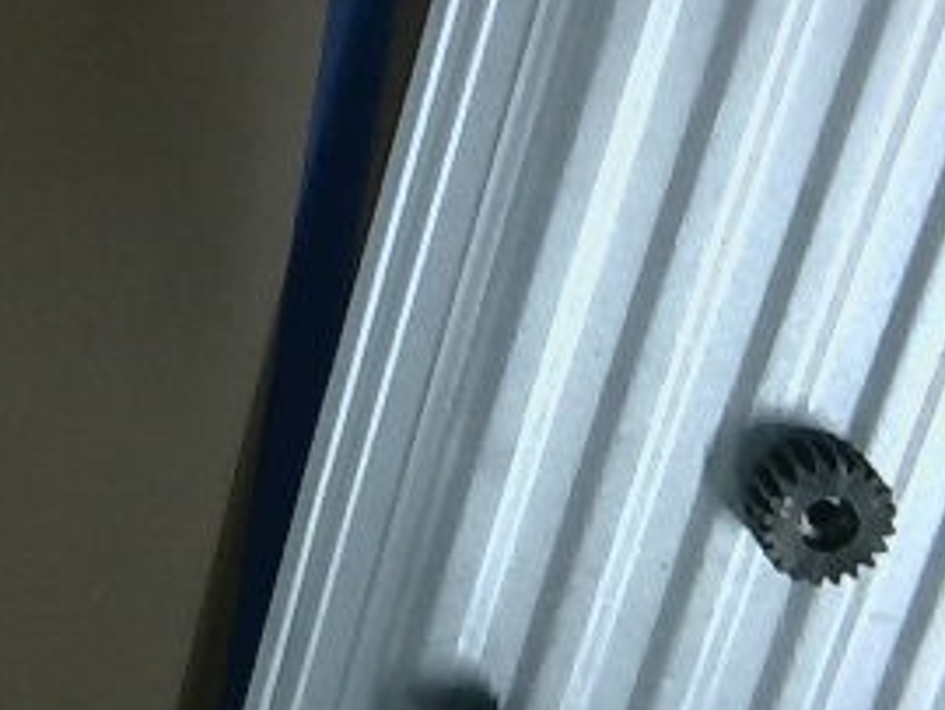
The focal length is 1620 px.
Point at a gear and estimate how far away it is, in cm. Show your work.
Pixel: (820, 508)
Opposite edges: (747, 474), (884, 543)
Span in pixels = sqrt((884 - 747)**2 + (543 - 474)**2) = 153 px
True span ~ 2.3 cm
Depth = focal length * true span / span in pixels = 1620 * 2.3 / 153 = 24.4 cm
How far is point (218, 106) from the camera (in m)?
0.240
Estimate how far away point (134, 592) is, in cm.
26.1
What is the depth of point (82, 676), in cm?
26.4
